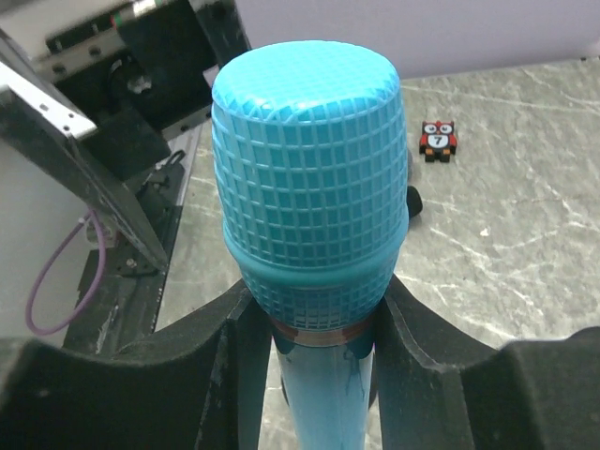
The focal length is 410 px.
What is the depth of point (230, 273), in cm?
54.9
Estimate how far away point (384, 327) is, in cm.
10.3
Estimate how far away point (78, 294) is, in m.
0.557
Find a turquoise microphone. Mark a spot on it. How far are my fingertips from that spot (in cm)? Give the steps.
Where the fingertips would meet: pixel (323, 274), depth ≈ 14.9 cm
Turquoise microphone: pixel (307, 102), depth ≈ 7.0 cm
Ahead = object depth − fingertip depth = 7.0 − 14.9 = -7.9 cm
Right of the fingertips ≈ 0.0 cm
Down from the fingertips ≈ -3.9 cm
Straight-line distance = √(ahead² + right² + down²) = √((-7.9)² + 0.0² + (-3.9)²) = 8.8 cm
